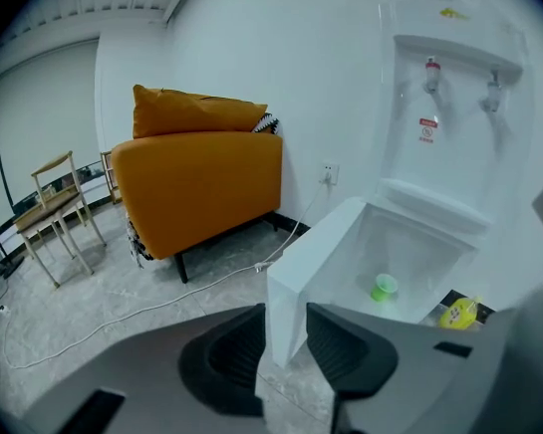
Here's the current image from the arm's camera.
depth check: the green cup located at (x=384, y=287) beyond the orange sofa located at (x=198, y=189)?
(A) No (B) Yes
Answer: A
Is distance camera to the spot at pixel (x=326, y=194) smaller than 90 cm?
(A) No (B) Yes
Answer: B
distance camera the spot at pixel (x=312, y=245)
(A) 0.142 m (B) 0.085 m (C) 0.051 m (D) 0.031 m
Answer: A
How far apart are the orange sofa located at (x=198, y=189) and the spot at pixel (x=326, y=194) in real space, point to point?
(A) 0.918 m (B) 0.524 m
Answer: B
